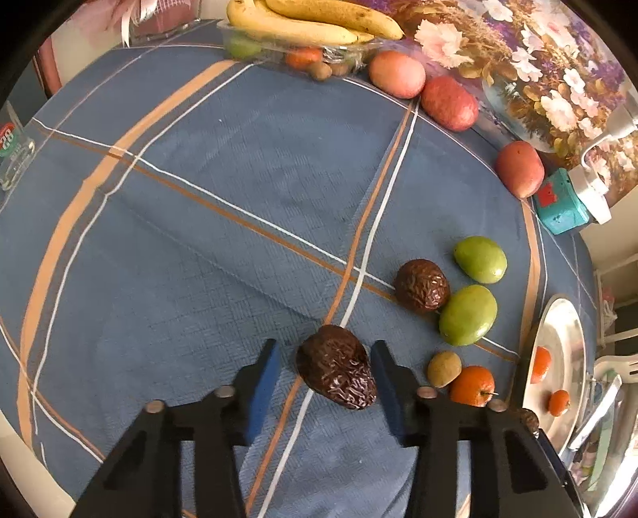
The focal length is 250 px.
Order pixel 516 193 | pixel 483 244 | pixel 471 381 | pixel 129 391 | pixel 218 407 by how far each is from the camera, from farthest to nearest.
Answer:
pixel 516 193 → pixel 483 244 → pixel 471 381 → pixel 129 391 → pixel 218 407

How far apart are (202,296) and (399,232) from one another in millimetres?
144

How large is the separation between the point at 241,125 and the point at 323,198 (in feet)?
0.327

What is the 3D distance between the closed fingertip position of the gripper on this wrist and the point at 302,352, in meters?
0.015

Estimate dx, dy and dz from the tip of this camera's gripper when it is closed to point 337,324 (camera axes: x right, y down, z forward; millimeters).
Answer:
(9, -8, 17)

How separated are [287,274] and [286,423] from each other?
90mm

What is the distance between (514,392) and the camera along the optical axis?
0.543 feet

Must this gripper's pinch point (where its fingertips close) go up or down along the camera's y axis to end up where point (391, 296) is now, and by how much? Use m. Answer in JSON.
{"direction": "up", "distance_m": 0.024}

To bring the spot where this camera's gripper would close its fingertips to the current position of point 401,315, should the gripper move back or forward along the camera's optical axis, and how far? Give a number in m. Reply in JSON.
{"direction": "forward", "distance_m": 0.029}

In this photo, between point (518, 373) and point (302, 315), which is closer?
point (302, 315)

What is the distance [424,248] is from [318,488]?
18.9 centimetres

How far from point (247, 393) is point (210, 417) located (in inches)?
0.65

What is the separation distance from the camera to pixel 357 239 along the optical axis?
6.52 inches

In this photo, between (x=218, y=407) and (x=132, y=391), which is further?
(x=132, y=391)

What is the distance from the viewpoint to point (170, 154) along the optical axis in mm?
147

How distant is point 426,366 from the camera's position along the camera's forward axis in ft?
0.508

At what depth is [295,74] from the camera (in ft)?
0.660

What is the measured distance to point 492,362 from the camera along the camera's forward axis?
0.561 feet

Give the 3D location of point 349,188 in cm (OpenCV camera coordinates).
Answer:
(2.0, -6.9, 17.5)

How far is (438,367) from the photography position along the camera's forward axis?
0.467 feet

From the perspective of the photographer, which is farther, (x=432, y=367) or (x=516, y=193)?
(x=516, y=193)

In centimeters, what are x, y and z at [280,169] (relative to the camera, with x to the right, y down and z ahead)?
(-3.1, -8.0, 16.5)

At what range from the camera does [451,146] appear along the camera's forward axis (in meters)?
0.227

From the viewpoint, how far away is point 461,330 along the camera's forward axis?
0.142 metres

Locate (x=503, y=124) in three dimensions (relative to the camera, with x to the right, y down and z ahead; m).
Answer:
(0.271, -0.233, 0.236)

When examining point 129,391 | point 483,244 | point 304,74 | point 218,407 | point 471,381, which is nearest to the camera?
point 218,407

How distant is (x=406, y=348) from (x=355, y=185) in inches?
4.94
